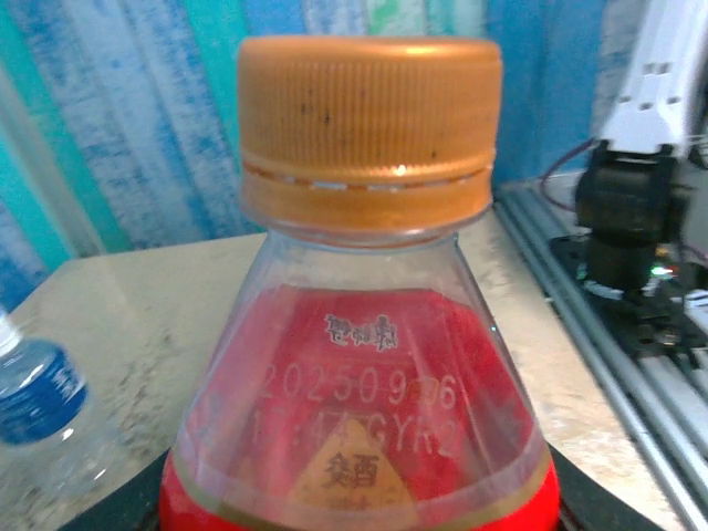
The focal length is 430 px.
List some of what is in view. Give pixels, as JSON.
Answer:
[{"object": "orange cap", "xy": [370, 122]}]

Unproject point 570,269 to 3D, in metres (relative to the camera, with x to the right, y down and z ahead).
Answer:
(0.241, 0.004, 0.484)

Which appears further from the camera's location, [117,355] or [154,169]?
[154,169]

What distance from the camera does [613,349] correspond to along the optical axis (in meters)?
0.384

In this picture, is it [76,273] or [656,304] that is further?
[76,273]

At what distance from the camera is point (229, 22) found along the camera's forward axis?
23.33 inches

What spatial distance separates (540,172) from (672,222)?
0.377 m

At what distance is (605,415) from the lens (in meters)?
0.332

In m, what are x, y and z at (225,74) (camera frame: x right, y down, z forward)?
(-0.192, -0.281, 0.629)

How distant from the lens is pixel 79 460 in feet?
1.123

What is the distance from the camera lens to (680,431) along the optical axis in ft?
1.026

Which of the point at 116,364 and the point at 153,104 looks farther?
the point at 153,104

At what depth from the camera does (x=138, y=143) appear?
0.690 m

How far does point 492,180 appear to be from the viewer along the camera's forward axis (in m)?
0.716

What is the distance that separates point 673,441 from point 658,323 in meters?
0.120

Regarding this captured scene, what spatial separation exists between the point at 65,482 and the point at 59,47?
59.5 cm

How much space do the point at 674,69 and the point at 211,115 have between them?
57.9cm

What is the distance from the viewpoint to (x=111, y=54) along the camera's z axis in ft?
2.036
